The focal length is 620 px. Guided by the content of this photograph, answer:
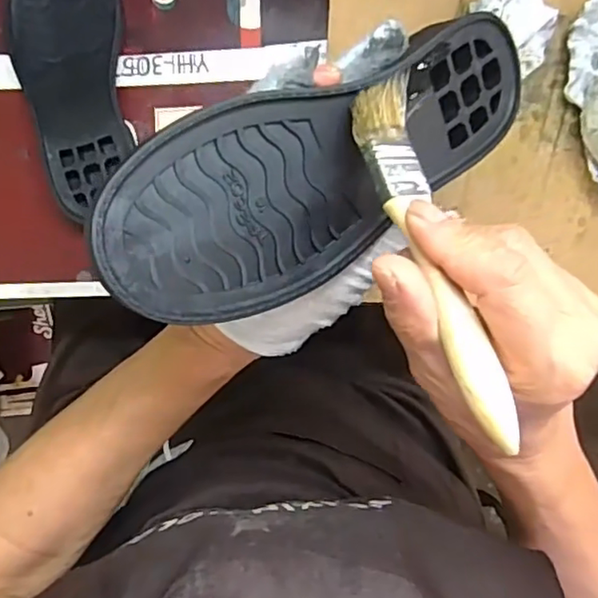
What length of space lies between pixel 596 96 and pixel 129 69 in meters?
0.32

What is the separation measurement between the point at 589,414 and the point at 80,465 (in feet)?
4.42

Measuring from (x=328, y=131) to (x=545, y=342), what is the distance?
11.5 cm

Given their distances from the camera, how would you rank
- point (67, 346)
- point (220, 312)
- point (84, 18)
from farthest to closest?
point (67, 346)
point (84, 18)
point (220, 312)

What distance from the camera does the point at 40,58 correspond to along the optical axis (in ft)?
1.41

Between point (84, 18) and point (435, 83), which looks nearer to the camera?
point (435, 83)

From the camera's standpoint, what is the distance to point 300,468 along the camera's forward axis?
398 millimetres

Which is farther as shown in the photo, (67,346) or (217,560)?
(67,346)

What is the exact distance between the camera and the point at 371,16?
420 mm

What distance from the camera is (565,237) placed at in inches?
16.87

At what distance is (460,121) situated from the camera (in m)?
0.28

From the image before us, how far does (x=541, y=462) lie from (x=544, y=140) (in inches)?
9.61

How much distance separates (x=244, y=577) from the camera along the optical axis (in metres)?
0.21

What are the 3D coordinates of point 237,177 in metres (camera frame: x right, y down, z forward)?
(-0.023, -0.046, 0.230)

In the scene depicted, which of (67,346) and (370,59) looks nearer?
(370,59)

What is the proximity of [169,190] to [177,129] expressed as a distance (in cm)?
2.1

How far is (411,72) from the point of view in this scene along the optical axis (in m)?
0.25

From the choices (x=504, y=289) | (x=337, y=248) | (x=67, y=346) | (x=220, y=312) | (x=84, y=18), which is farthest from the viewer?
(x=67, y=346)

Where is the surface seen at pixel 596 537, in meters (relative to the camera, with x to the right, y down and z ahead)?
(0.147, 0.118, 0.304)

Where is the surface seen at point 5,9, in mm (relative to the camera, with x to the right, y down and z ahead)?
(-209, -206, 438)

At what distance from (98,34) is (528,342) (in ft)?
1.21

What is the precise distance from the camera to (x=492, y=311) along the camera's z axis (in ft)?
0.68

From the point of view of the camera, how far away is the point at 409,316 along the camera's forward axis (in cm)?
21.7
